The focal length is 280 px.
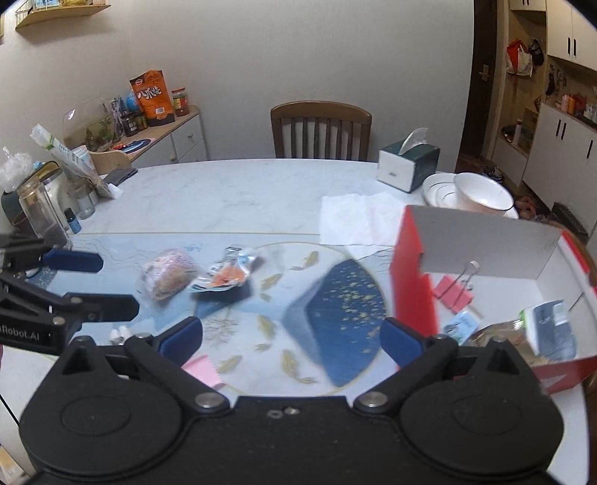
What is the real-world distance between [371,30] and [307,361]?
4.050ft

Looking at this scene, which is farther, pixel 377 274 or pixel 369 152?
pixel 369 152

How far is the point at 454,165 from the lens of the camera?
1.203 m

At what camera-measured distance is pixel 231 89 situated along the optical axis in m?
1.091

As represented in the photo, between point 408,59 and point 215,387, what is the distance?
4.303ft

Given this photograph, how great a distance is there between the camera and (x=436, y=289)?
331 millimetres

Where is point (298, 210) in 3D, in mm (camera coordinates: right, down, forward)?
(9, -80, 496)

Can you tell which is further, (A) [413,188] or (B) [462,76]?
(B) [462,76]

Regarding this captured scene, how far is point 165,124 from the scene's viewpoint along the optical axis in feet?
3.347

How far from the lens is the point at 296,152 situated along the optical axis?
4.166 ft

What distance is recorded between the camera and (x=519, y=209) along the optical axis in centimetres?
178.8

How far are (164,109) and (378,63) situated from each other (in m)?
0.943

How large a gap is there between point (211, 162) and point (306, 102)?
63.4 cm

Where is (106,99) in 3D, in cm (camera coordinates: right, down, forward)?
(-80.9, -67.3, 86.2)

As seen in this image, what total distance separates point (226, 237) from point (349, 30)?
3.454 ft

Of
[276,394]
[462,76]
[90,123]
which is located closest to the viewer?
[276,394]

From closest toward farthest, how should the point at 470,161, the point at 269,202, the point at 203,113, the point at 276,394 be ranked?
the point at 276,394 → the point at 269,202 → the point at 203,113 → the point at 470,161

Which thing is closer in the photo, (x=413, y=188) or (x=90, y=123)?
(x=413, y=188)

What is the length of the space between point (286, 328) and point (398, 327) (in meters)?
0.215

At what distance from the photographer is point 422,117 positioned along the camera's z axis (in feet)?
3.534

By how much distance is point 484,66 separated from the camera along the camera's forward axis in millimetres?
1833

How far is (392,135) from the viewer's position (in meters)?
1.166

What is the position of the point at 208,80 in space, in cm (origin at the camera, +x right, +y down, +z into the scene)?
(-39.2, -80.8, 106.2)
